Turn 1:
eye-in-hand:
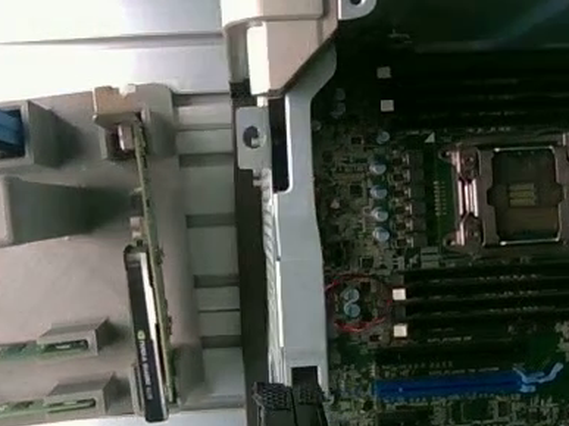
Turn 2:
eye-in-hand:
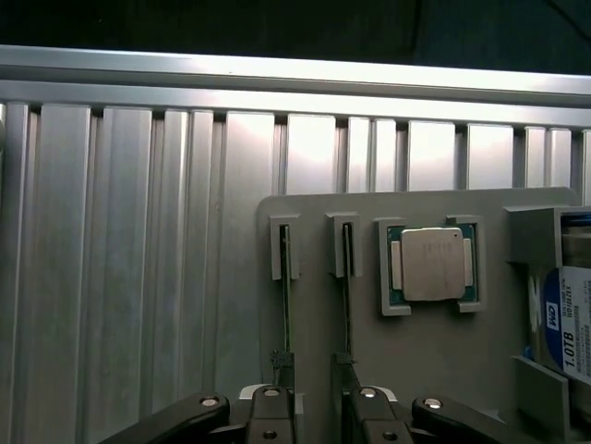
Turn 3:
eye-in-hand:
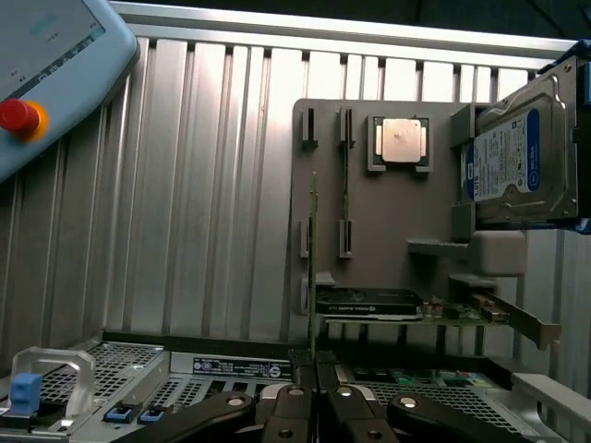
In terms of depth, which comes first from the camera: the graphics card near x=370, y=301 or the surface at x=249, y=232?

I'd say the graphics card near x=370, y=301.

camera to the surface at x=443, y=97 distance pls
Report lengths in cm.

It's about 37.5 cm away.

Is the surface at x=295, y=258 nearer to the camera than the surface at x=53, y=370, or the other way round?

The surface at x=53, y=370 is closest.

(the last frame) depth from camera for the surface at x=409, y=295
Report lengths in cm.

Depth: 31.4 cm.

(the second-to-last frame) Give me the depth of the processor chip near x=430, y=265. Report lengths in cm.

It's about 21.4 cm away.

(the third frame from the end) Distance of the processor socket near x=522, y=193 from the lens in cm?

37.2 cm or so.

